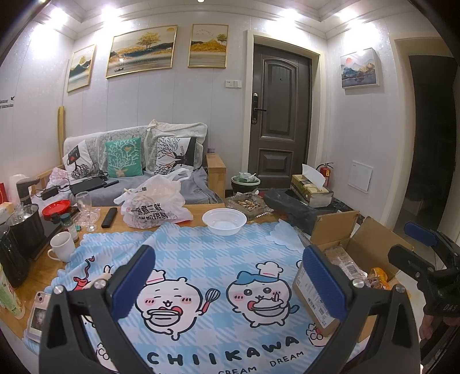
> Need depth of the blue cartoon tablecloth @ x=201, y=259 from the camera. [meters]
About 0.42 meters.
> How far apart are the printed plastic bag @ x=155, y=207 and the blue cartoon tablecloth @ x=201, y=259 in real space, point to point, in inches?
About 8 inches.
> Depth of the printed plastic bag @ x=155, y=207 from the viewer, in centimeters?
About 48 centimeters.
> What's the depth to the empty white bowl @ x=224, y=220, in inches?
About 23 inches.
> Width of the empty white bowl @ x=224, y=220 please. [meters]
About 0.14 meters.
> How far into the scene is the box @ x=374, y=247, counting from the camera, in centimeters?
About 26 centimeters.
